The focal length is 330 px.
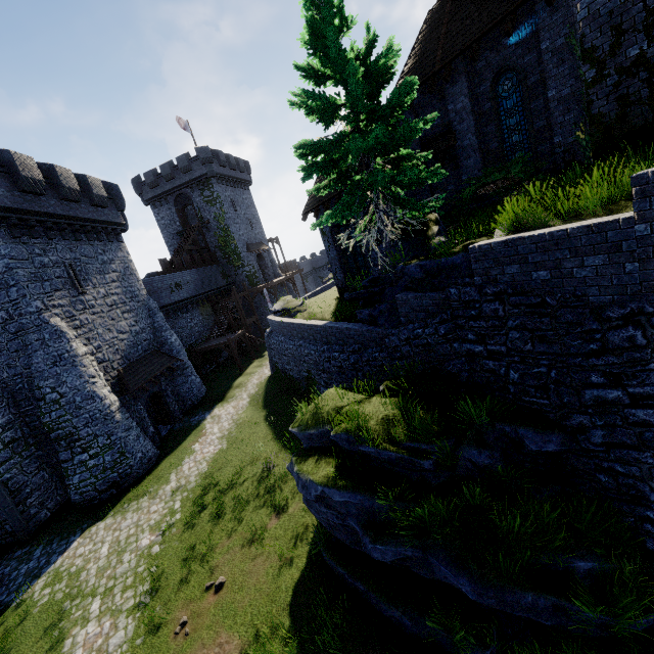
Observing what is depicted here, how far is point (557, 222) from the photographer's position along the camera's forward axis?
7.07 meters

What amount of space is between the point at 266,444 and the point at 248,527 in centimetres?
525

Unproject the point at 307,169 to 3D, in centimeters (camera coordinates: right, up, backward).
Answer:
(-64, 508, -1052)

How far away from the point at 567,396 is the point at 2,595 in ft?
64.2

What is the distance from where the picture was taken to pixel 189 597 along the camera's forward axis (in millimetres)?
9555

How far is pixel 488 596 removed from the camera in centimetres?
570

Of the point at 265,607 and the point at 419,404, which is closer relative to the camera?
the point at 419,404

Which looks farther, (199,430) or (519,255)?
(199,430)

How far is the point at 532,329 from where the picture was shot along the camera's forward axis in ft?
23.1

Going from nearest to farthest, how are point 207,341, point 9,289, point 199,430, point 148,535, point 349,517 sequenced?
point 349,517
point 148,535
point 9,289
point 199,430
point 207,341

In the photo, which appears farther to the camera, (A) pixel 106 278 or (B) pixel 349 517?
(A) pixel 106 278

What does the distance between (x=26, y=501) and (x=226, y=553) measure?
12.0 meters

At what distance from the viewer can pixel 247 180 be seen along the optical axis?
46.8m

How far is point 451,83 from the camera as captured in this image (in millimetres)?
13883

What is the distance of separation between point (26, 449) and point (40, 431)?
35.5 inches

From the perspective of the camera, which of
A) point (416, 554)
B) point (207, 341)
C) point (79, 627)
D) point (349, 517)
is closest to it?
point (416, 554)

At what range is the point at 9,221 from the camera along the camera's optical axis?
15.1 meters

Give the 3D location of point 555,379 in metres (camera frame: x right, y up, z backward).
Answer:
(4.75, -1.10, -6.80)

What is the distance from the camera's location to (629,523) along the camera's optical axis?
6.13m

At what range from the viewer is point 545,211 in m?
7.57

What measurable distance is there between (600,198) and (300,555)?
37.8 feet

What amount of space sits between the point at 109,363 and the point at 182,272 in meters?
15.5

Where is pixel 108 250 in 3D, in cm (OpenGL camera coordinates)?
(-1456, 508, -2183)
